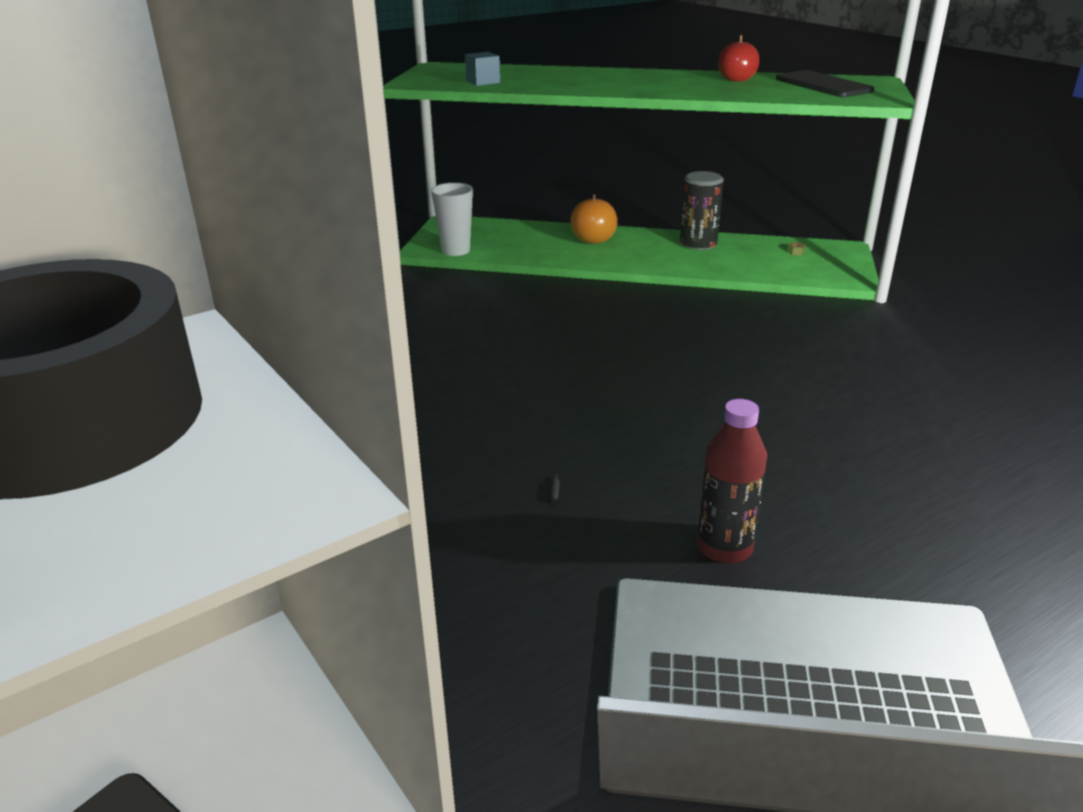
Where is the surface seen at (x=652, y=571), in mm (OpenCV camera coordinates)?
(110, 163, 881)

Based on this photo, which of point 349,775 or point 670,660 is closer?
point 349,775

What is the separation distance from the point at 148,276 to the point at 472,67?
3.801ft

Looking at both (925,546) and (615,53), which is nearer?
(925,546)

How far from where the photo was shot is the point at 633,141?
2205 millimetres

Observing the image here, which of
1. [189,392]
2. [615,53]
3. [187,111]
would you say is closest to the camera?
[189,392]

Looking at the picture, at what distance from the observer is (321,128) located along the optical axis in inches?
10.26

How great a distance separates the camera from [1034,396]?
115.5 cm

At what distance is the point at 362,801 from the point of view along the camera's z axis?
0.44 meters

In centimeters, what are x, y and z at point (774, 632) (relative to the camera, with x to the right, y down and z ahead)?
(20.8, 20.1, 79.5)

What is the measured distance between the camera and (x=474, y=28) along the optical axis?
368.0 cm

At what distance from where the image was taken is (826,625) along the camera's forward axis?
2.626 feet

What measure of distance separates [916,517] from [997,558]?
0.09 m

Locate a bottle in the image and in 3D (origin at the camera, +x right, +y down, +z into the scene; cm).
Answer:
(732,485), at (18.0, 7.5, 84.1)

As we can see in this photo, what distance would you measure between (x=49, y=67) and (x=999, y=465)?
100.6cm

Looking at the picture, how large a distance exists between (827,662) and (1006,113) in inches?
85.38

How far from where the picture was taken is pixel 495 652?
31.23 inches

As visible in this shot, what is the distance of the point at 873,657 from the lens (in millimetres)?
768
